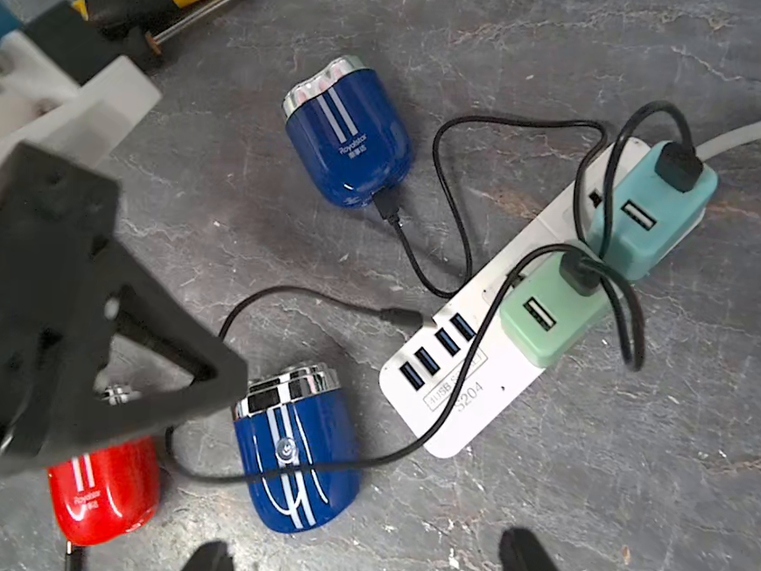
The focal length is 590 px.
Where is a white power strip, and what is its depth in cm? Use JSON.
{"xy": [506, 373], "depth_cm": 26.0}
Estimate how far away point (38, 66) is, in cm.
18.6
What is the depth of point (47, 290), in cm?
15.7
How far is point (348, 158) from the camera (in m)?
0.30
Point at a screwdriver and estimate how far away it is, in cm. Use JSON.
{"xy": [132, 1], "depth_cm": 35.7}
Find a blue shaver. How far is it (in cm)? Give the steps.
Position in the image: (348, 136)
Edges: (316, 76), (379, 192)
Apparent span = √((379 − 316)² + (192 − 76)²) = 132 px
True span ≈ 6.7 cm
Depth = focal length × true span ÷ apparent span = 590 × 6.7 ÷ 132 = 29.9 cm
